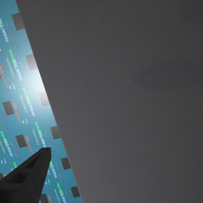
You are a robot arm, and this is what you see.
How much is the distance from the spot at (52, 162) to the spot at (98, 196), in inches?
approx. 32.3 inches
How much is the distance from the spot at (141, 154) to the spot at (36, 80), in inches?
approx. 30.1 inches
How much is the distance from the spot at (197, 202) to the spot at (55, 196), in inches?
approx. 37.3 inches
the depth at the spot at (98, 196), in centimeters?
approx. 32.1 centimeters
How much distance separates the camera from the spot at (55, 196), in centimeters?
approx. 115.0 centimeters
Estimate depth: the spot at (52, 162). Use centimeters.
approx. 109.6 centimeters
